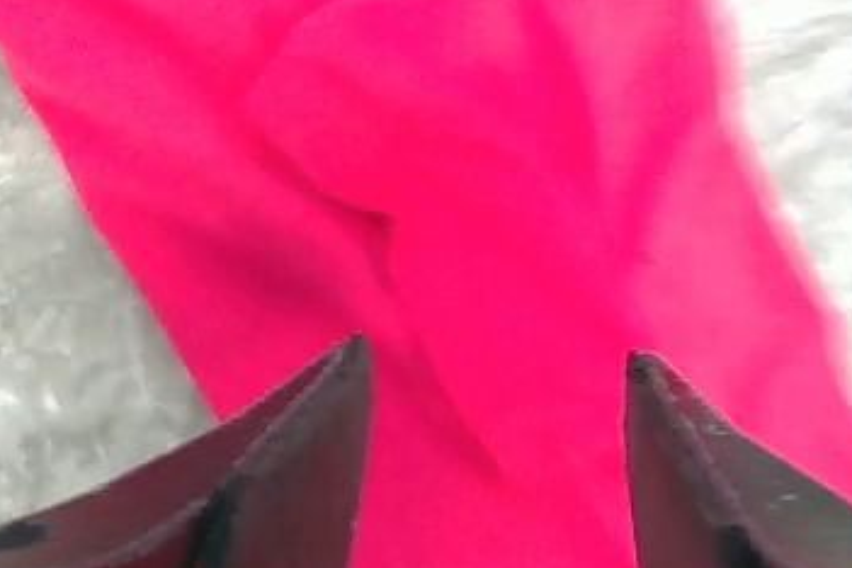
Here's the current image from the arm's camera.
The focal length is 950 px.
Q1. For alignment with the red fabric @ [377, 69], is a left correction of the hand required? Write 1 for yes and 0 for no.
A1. 1

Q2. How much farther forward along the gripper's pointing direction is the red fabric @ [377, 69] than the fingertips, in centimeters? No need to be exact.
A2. approximately 13 centimeters

